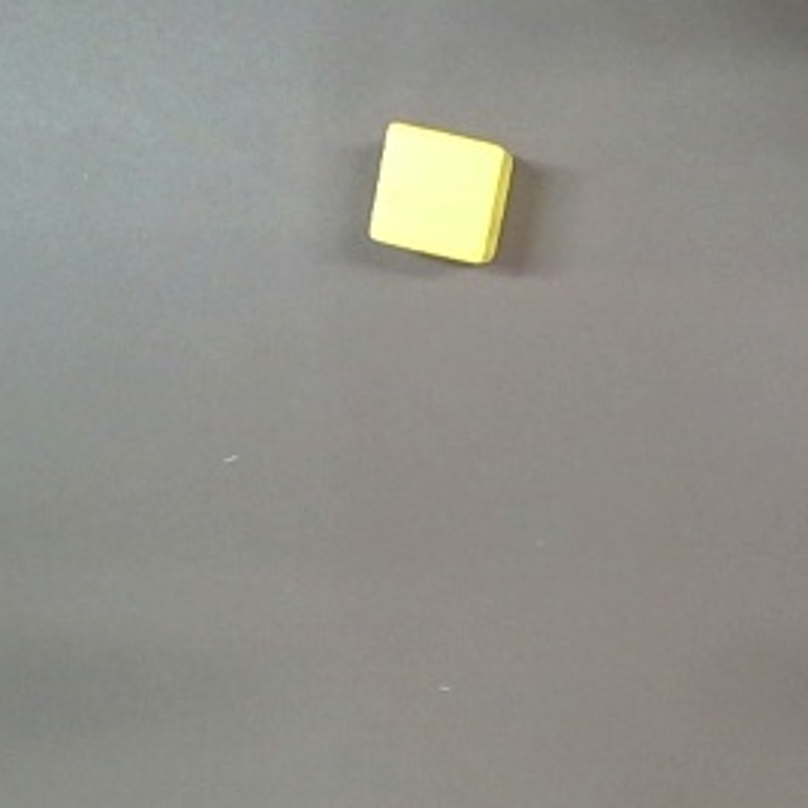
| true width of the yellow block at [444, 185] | 5 cm |
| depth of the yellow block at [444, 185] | 49 cm |
